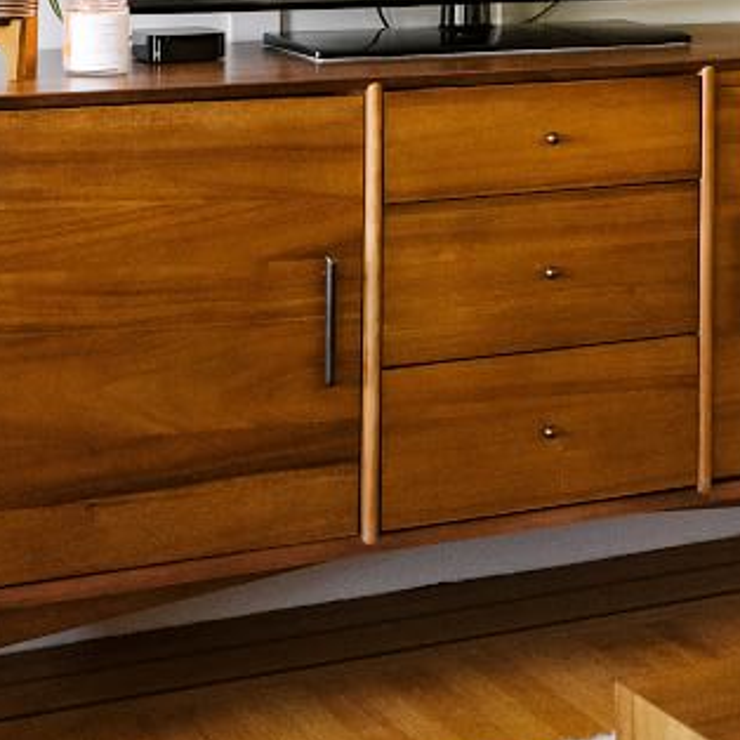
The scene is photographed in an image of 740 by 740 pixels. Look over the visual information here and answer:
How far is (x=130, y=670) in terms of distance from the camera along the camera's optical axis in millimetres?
3013

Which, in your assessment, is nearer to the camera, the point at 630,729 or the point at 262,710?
the point at 630,729

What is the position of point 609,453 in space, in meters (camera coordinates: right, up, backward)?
(0.32, -0.11, -2.87)

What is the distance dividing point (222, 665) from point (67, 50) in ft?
2.89

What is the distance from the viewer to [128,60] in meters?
2.68

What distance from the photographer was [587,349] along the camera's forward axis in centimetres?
283

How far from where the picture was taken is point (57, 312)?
100 inches

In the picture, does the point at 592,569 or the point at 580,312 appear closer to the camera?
the point at 580,312

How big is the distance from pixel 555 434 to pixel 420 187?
383mm

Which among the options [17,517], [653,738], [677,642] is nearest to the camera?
[653,738]

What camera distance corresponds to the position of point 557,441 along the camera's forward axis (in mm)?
2834

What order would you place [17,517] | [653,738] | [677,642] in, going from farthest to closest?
[677,642]
[17,517]
[653,738]

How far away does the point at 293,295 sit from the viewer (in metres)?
2.67

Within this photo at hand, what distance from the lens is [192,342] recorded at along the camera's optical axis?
2.62 m

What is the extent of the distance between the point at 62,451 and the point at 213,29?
31.2 inches

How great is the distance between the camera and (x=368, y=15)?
3.19m

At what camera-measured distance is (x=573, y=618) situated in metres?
3.19

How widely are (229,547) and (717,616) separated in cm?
87

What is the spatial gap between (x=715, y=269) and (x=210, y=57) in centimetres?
72

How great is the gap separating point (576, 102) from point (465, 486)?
0.51 metres

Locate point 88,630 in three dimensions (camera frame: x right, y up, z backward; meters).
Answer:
(-0.39, -0.36, -3.12)

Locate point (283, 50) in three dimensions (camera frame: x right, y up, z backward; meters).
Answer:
(-0.12, 0.43, -2.90)
